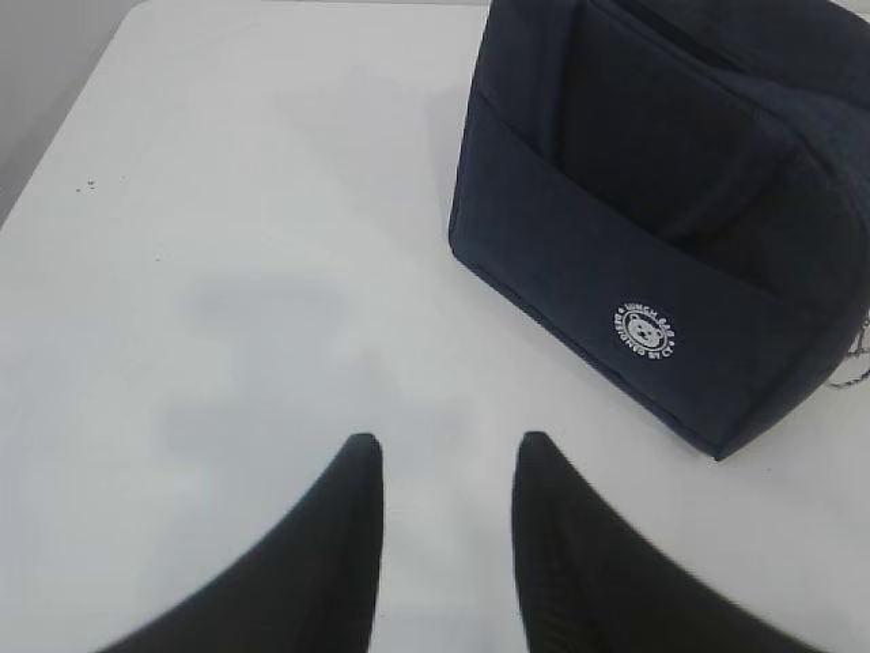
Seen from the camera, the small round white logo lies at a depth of 0.330 metres.
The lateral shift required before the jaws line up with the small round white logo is 0.099 metres to the right.
